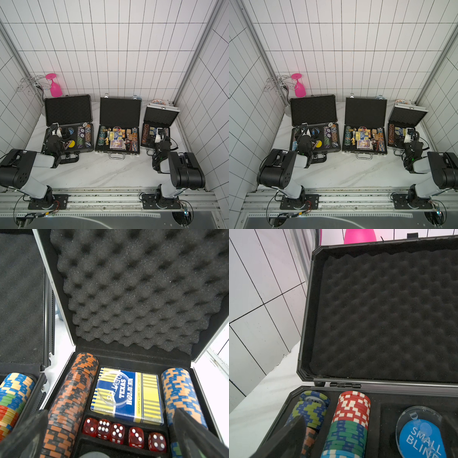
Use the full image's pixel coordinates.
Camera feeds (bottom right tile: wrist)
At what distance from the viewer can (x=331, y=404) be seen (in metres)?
0.17

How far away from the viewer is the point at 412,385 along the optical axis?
0.16 meters

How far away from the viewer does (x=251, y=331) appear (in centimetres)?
33.4

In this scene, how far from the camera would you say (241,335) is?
1.044 ft

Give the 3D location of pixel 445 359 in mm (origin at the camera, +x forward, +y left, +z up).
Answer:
(167, -137, -20)

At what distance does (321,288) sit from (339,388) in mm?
155

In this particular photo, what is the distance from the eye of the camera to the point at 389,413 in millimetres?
152

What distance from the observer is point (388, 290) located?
208 millimetres

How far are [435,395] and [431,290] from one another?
14.1 cm

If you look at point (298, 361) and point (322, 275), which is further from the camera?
point (322, 275)

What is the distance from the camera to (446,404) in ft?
0.45

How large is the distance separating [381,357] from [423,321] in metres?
0.08

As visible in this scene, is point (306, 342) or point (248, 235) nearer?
point (306, 342)

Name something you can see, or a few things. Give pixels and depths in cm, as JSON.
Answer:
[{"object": "chip rows", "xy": [347, 424], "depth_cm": 12.4}, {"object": "blue SMALL BLIND button", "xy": [421, 437], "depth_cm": 12.6}]

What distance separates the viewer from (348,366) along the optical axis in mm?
205

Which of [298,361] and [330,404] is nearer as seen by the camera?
[330,404]

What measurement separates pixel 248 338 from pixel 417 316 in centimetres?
33.4

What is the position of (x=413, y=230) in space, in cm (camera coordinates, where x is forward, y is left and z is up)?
(30.2, -16.6, 24.9)
